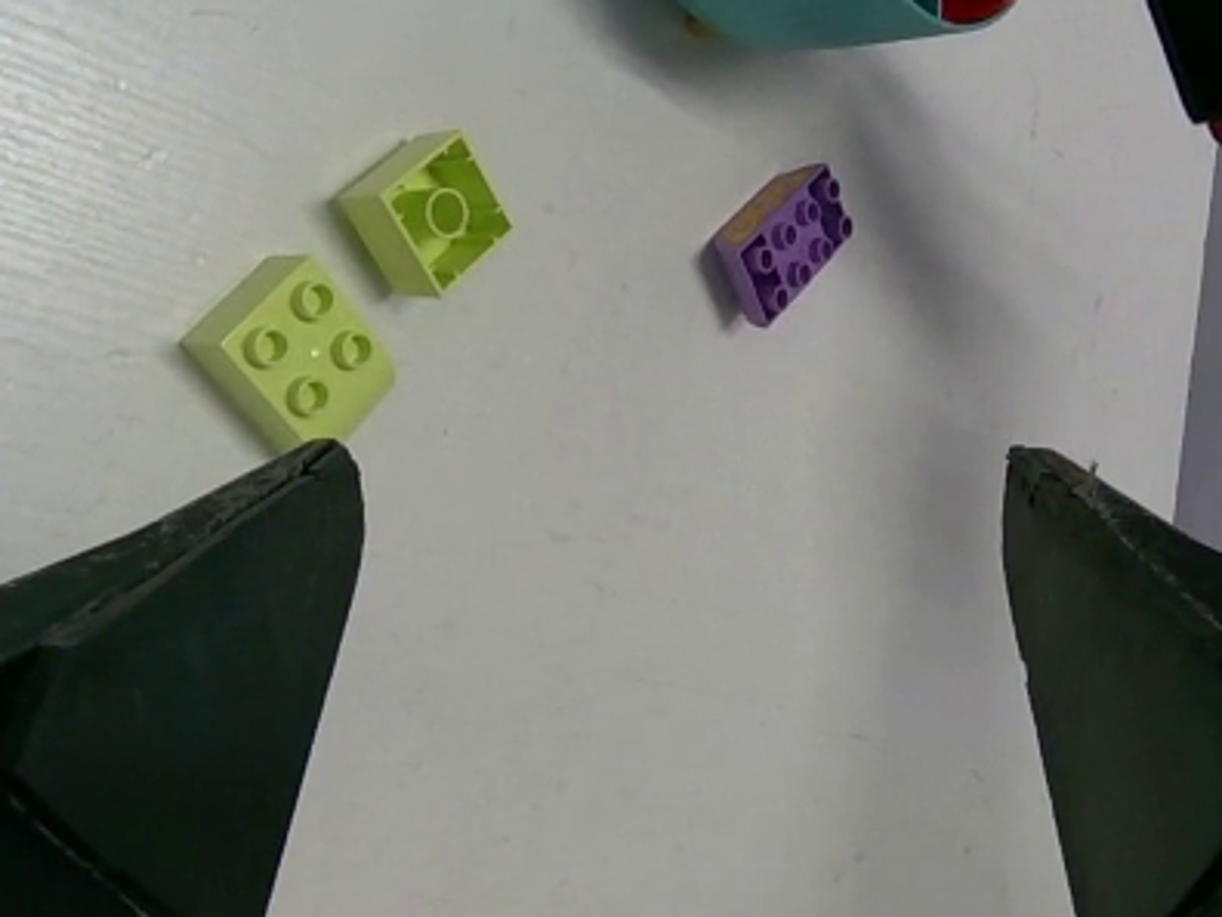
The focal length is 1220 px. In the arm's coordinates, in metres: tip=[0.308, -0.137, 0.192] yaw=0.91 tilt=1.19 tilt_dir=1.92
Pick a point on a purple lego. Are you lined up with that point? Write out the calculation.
Purple lego: at (788, 233)
Where the gripper would land if it went straight down: (36, 426)
Gap right in the image ≈ 0.241 m
Gap up in the image ≈ 0.060 m
Image right, in the arm's axes = (cos(yaw), sin(yaw)) = (cos(0.91), sin(0.91)) = (0.614, 0.790)
Image up, in the arm's axes = (-sin(yaw), cos(yaw)) = (-0.790, 0.614)
Move = gap right · image right + gap up · image up = 0.241 · (0.614, 0.790) + 0.060 · (-0.790, 0.614) = (0.101, 0.227) m
Target = tip + move = (0.308, -0.137) + (0.101, 0.227) = (0.409, 0.090) m
Distance to move = √(0.101² + 0.227²) = 0.248 m
Lined up (within 0.02 m)? 0.248 ≥ 0.02, so no
